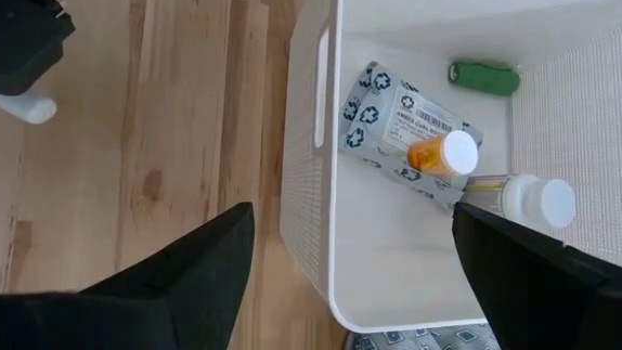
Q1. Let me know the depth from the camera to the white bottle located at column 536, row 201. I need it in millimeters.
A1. Approx. 362 millimeters.

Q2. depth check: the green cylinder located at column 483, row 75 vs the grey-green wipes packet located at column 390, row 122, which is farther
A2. The green cylinder.

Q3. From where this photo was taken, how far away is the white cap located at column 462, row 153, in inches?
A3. Approx. 13.8 inches.

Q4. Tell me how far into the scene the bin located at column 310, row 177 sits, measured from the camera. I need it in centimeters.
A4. Approx. 25.2 centimeters.

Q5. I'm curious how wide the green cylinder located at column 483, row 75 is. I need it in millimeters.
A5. Approx. 39 millimeters.

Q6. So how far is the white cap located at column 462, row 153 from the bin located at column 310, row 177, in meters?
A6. Approx. 0.179 meters.

